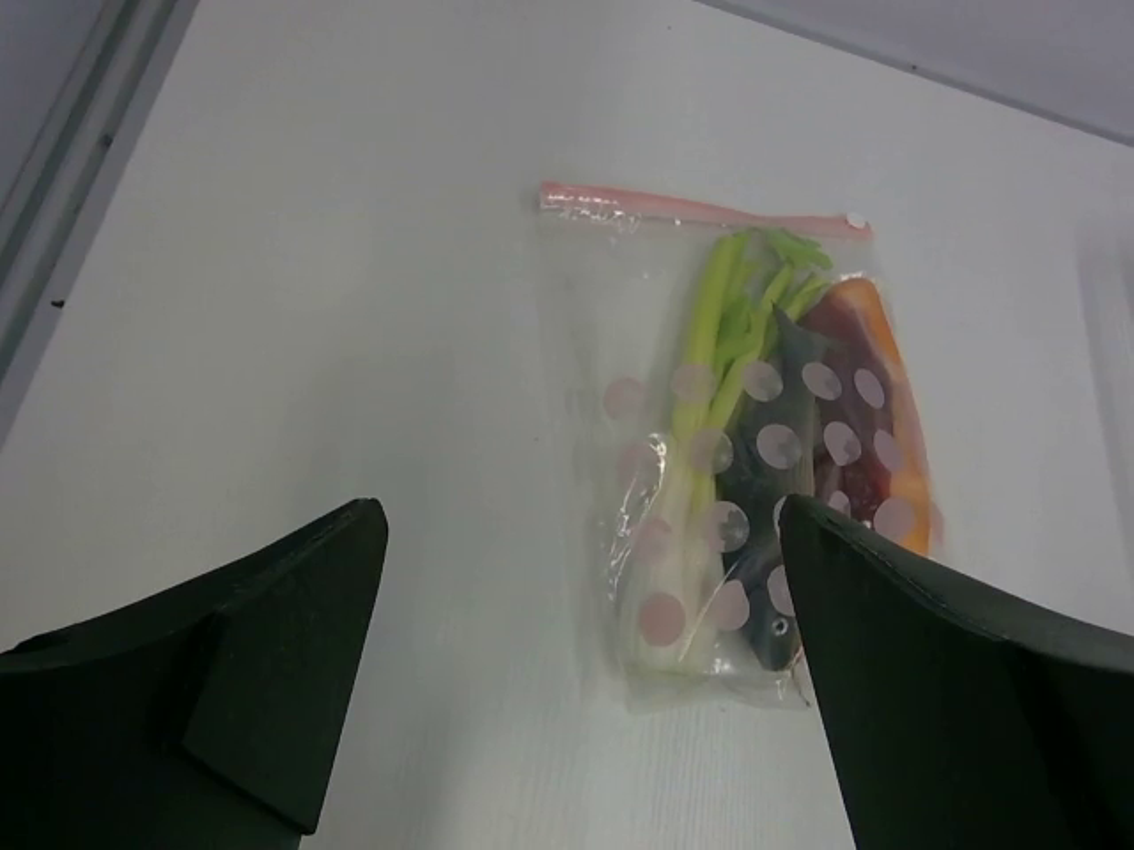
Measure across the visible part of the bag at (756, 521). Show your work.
Actual span ≈ 33.4 cm
Edges: (702, 205), (788, 702)
Apparent span = √((788 - 702)² + (702 - 205)²) = 504 px
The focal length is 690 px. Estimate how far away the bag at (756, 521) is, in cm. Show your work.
Distance from the camera = focal length · actual span / apparent span = 690 · 33.4 / 504 = 45.7 cm
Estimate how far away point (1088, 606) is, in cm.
46.6
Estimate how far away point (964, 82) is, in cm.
62.3
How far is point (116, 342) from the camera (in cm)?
37.4
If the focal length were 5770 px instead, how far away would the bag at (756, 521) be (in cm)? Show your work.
Distance from the camera = focal length · actual span / apparent span = 5770 · 33.4 / 504 = 382.4 cm
